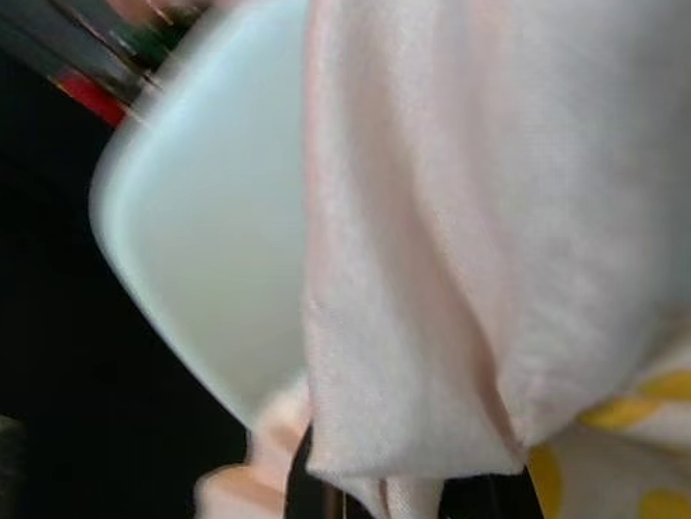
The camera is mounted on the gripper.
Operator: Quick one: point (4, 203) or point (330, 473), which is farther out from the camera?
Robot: Point (4, 203).
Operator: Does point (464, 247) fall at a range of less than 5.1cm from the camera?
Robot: No.
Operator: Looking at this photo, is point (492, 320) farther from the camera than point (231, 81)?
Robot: No.
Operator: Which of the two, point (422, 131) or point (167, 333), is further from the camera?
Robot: Point (167, 333).
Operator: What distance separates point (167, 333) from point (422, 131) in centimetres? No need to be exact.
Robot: 40cm.
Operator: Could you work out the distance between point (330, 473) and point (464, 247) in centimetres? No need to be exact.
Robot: 3cm.
